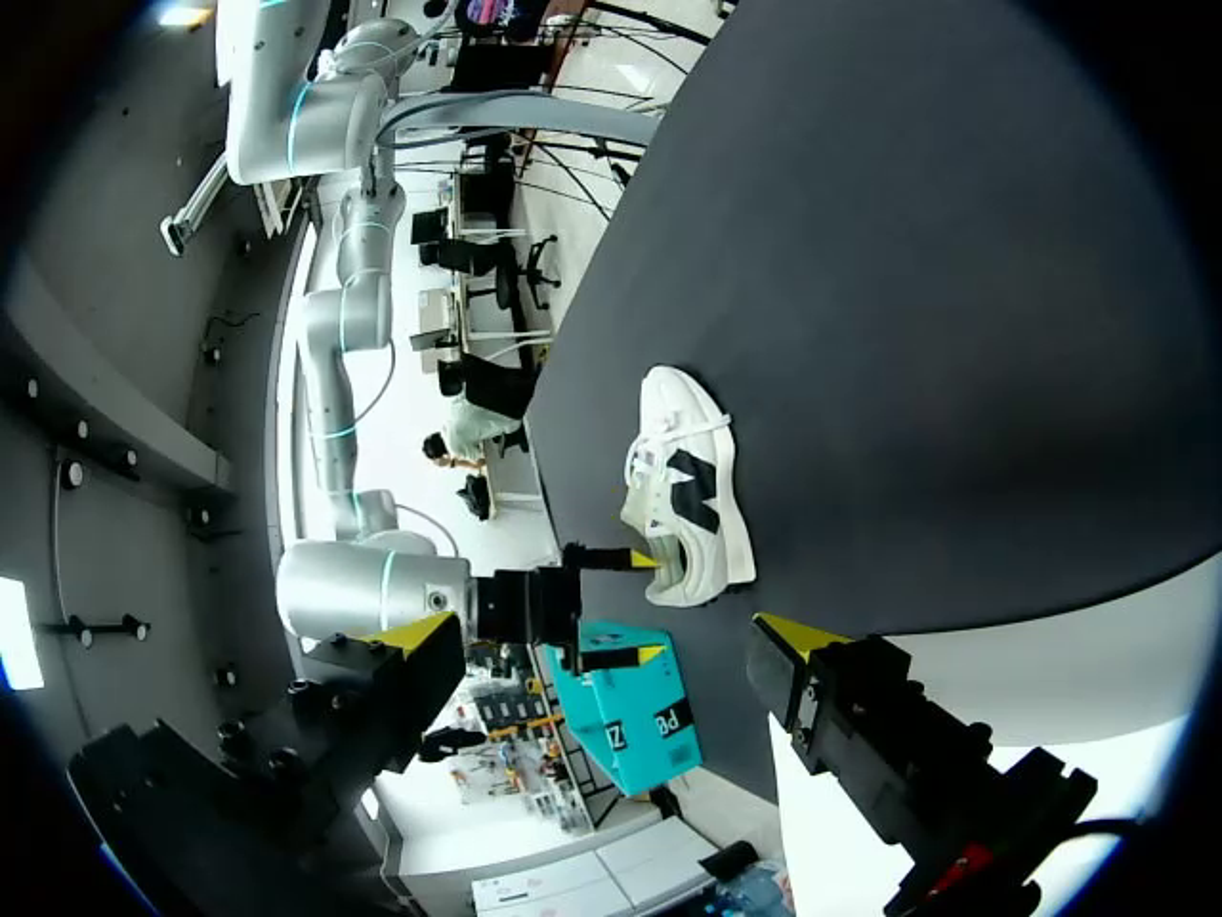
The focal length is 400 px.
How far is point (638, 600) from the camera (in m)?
0.754
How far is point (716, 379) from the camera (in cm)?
45.2
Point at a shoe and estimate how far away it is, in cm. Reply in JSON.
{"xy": [680, 507], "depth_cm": 42.5}
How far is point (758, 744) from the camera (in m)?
0.448
